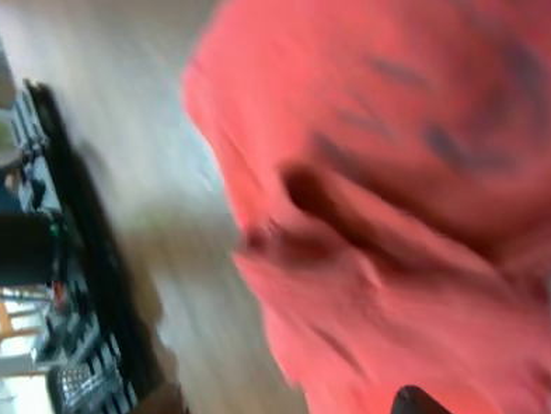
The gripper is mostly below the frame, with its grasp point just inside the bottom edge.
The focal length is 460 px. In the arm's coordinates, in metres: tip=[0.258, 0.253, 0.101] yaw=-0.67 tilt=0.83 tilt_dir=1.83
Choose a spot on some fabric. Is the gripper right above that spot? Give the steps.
Fabric: at (474, 141)
Going straight down, the gripper lands at: (446, 346)
Gap right in the image ≈ 0.012 m
Gap up in the image ≈ 0.068 m
Image right, in the arm's axes = (cos(yaw), sin(yaw)) = (cos(-0.67), sin(-0.67)) = (0.784, -0.621)
Image up, in the arm's axes = (-sin(yaw), cos(yaw)) = (0.621, 0.784)
Move = gap right * image right + gap up * image up = 0.012 * (0.784, -0.621) + 0.068 * (0.621, 0.784) = (0.052, 0.046) m
New position = tip + move = (0.258, 0.253) + (0.052, 0.046) = (0.310, 0.299) m
Length of the move = sqrt(0.052^2 + 0.046^2) = 0.069 m
Lined up (within 0.02 m)? 0.069 >= 0.02, so no
